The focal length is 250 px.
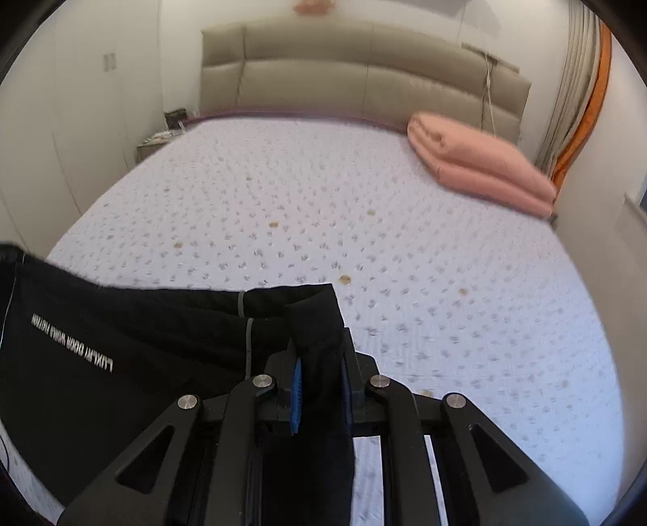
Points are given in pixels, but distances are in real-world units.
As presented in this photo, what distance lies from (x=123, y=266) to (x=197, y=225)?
199 mm

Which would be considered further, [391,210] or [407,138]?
[407,138]

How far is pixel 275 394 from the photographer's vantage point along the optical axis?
7.3cm

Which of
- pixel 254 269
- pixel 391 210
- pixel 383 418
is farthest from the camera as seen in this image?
pixel 391 210

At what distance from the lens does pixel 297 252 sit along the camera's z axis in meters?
0.485

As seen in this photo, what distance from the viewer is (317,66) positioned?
1027 millimetres

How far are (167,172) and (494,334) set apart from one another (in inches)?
40.77

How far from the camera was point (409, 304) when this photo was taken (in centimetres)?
42.4

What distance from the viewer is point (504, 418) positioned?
0.906 feet

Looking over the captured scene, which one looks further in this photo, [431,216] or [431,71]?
[431,71]

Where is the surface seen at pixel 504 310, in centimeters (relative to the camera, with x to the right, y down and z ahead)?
(39.4, 8.5, 42.9)

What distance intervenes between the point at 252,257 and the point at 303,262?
9.8 centimetres

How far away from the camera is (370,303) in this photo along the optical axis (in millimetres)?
420

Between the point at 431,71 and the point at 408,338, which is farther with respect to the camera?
the point at 431,71

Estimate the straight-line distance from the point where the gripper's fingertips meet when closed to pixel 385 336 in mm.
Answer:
279

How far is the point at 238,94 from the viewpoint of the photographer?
45.59 inches

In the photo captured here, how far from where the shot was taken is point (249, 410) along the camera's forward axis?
6.3cm

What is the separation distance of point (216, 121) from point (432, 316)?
141.9 centimetres

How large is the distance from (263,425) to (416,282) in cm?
44.6

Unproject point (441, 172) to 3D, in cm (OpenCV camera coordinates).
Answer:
(41.1, -33.8, 73.5)

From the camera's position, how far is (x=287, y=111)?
3.927 ft

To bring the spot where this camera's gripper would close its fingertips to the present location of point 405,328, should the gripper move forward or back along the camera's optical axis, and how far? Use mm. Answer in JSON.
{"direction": "forward", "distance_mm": 262}

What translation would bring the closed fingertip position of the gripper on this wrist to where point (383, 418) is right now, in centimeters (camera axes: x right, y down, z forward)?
(1.8, 0.8, -6.5)

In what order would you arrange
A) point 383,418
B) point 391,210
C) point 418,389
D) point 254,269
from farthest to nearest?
1. point 391,210
2. point 254,269
3. point 418,389
4. point 383,418

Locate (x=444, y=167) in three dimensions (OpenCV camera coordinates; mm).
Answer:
(421, -356, 730)

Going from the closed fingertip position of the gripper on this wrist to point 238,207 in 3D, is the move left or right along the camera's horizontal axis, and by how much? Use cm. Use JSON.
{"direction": "left", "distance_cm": 20.4}

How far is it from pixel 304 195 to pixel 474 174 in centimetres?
60.3
